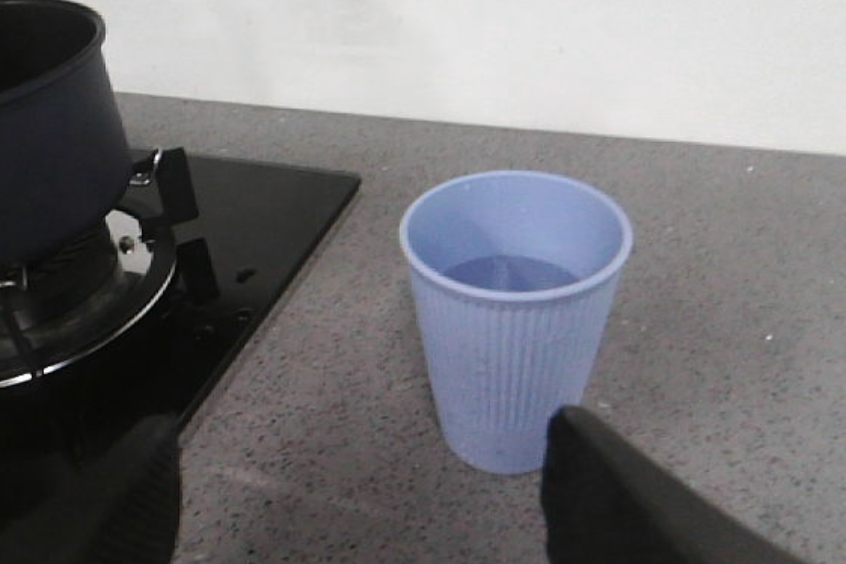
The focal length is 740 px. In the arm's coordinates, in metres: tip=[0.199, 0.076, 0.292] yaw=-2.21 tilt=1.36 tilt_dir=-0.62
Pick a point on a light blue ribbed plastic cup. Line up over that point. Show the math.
Light blue ribbed plastic cup: at (539, 242)
Where the gripper would land: below the image
Error right in the image: about 0.064 m
Error up in the image: about 0.181 m
Image right, in the arm's axes = (cos(yaw), sin(yaw)) = (cos(-2.21), sin(-2.21)) = (-0.597, -0.803)
Image up, in the arm's axes = (-sin(yaw), cos(yaw)) = (0.803, -0.597)
Move = error right * image right + error up * image up = 0.064 * (-0.597, -0.803) + 0.181 * (0.803, -0.597) = (0.107, -0.159) m
New position = tip + move = (0.199, 0.076) + (0.107, -0.159) = (0.306, -0.083) m
Distance to move = sqrt(0.107^2 + (-0.159)^2) = 0.192 m
Lined up before the move (within 0.02 m)? 0.192 >= 0.02, so no
